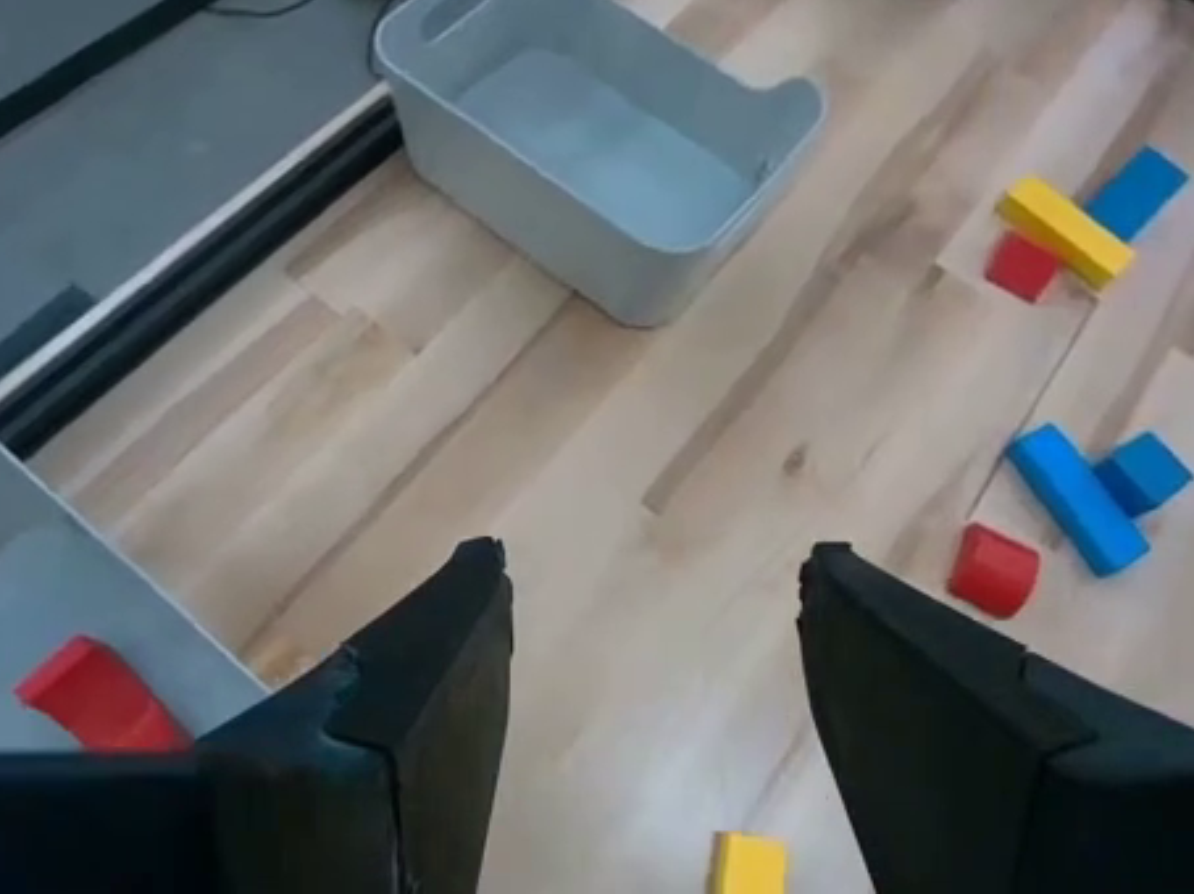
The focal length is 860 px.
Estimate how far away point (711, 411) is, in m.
0.429
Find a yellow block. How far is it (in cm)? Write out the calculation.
Position in the image: (1042, 214)
Edge pixels: (1011, 190), (1120, 272)
Size in pixels = √((1120 - 1011)² + (272 - 190)²) = 136 px
Actual size ≈ 7.5 cm
Distance = focal length × actual size / size in pixels = 860 × 7.5 / 136 = 47.4 cm
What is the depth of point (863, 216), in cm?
48.7
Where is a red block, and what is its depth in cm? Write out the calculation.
Position in the image: (998, 566)
Edge pixels: (958, 555), (1028, 591)
Size in pixels = √((1028 - 958)² + (591 - 555)²) = 79 px
Actual size ≈ 3.4 cm
Distance = focal length × actual size / size in pixels = 860 × 3.4 / 79 = 37.0 cm
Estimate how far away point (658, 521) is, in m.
0.403
